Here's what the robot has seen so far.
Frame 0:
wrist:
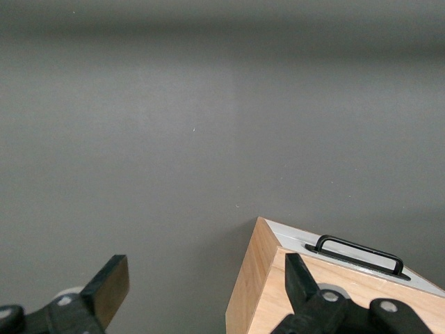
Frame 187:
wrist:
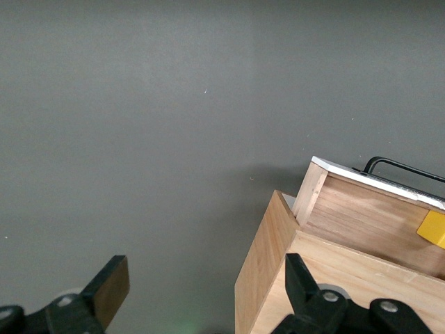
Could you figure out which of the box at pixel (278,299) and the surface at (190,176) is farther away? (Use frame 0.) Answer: surface at (190,176)
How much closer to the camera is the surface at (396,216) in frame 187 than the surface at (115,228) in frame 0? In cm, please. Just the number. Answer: 16.9
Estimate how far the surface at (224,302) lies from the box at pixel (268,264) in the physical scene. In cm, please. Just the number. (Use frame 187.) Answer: 26.2
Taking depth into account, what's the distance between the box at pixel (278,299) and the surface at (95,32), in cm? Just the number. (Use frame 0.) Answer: 65.7
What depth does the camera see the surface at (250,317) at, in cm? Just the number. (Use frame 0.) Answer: 45.2
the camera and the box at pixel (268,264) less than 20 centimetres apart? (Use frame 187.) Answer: no
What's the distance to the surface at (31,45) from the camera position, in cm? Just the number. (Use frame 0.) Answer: 59.4
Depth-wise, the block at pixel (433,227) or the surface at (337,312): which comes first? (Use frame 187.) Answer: surface at (337,312)
